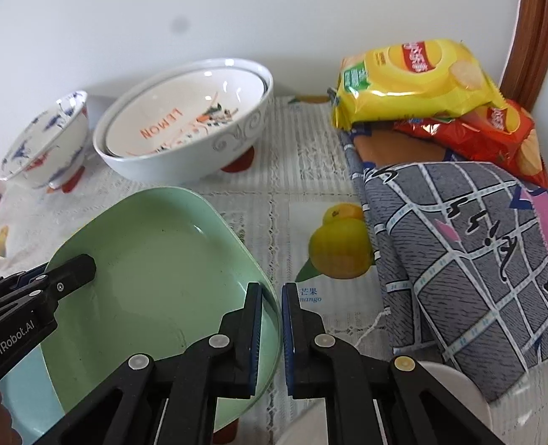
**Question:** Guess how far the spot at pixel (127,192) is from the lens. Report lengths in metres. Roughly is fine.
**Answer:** 0.25m from the camera.

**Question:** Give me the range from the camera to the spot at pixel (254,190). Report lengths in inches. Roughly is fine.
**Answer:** About 9in from the camera.

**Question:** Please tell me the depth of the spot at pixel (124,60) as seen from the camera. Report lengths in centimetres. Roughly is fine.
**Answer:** Approximately 27cm.

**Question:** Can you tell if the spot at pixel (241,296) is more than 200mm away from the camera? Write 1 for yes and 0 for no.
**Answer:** 0

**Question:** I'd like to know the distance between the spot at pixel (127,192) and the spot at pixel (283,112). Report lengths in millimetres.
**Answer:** My estimate is 210mm.

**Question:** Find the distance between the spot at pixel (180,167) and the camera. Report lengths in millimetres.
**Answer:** Looks like 197mm.

